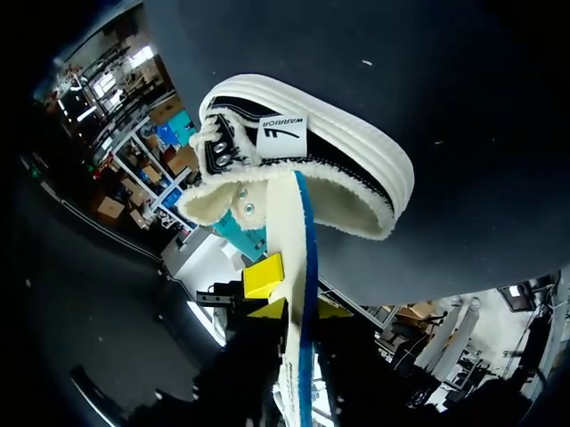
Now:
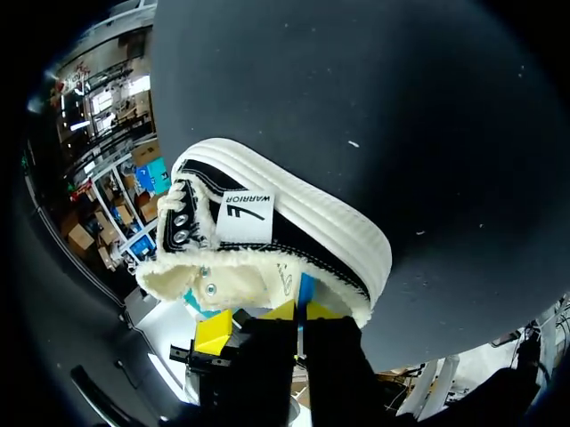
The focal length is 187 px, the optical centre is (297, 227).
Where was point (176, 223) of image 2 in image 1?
[216, 151]
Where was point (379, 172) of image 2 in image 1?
[393, 90]
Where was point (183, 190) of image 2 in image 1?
[216, 123]
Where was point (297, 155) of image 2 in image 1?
[319, 80]
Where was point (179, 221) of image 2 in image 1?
[219, 149]
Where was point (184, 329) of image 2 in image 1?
[221, 272]
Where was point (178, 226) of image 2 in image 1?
[218, 152]
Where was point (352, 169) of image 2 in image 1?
[369, 89]
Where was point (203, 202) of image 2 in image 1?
[240, 129]
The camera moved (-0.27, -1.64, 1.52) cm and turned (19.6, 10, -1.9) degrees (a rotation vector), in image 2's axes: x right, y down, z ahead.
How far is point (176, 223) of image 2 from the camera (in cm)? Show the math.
Match in image 1: (216, 151)
Lens distortion: too large to triangulate
Estimated depth ≈ 11.2 cm
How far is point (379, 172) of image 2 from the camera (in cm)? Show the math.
Match in image 1: (393, 90)
Lens distortion: too large to triangulate
Estimated depth ≈ 9.3 cm
